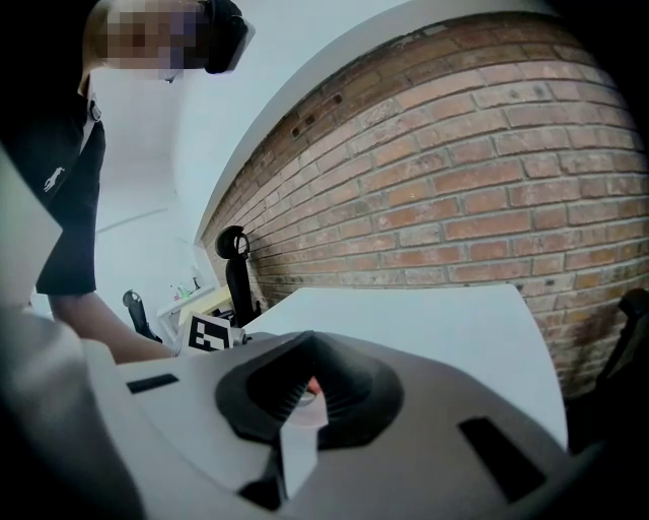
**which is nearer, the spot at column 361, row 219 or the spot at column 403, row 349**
spot at column 403, row 349

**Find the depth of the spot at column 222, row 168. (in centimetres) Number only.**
58.8

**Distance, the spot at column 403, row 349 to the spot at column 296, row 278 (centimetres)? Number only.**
58.1

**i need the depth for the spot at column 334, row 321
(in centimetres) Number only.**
41.8

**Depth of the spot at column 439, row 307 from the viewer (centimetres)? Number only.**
30.6

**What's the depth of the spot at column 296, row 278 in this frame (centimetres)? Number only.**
75.0

